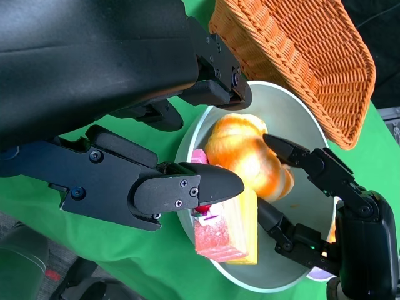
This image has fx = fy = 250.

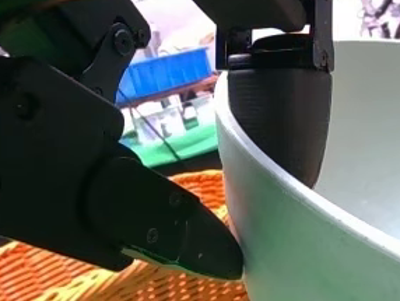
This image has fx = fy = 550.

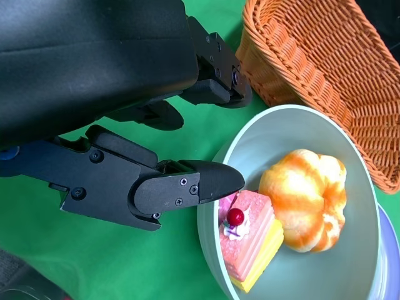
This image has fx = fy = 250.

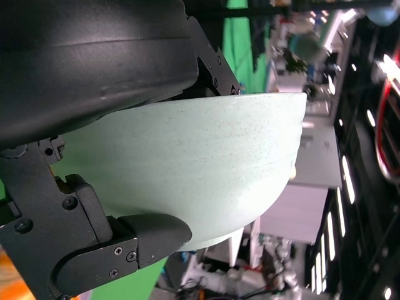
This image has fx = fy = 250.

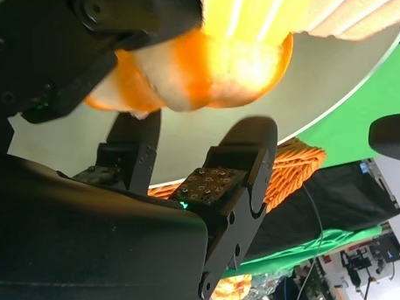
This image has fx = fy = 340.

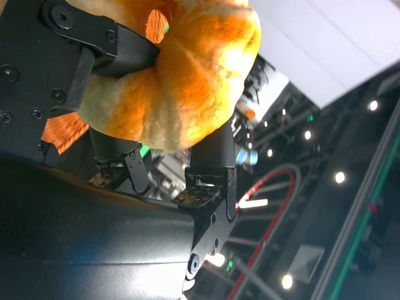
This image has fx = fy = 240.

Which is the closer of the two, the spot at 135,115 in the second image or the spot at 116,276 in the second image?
the spot at 116,276 in the second image
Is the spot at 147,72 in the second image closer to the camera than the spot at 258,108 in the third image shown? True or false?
false
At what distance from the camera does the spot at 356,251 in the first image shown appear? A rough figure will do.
roughly 207 mm
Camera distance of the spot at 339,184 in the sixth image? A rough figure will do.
roughly 3478 mm
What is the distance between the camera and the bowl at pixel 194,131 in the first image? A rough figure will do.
roughly 229 mm
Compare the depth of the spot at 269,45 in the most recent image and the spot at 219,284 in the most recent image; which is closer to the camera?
the spot at 269,45 in the most recent image
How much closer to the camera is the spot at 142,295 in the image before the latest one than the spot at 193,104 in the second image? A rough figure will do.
1102 mm
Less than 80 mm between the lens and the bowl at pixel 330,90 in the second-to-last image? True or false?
false
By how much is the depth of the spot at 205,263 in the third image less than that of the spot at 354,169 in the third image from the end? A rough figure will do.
4285 mm
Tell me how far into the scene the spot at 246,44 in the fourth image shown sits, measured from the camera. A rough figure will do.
roughly 880 mm
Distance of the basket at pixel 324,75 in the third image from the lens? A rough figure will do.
roughly 401 mm
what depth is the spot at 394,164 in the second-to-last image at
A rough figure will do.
roughly 2464 mm
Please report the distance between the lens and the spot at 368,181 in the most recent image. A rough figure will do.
roughly 2862 mm
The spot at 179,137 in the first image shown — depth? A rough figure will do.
roughly 297 mm
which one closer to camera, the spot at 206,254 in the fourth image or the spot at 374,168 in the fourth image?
the spot at 206,254 in the fourth image
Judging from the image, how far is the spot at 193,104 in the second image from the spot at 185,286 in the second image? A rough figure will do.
roughly 829 mm
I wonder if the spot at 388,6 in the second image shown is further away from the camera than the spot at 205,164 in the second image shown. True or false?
true
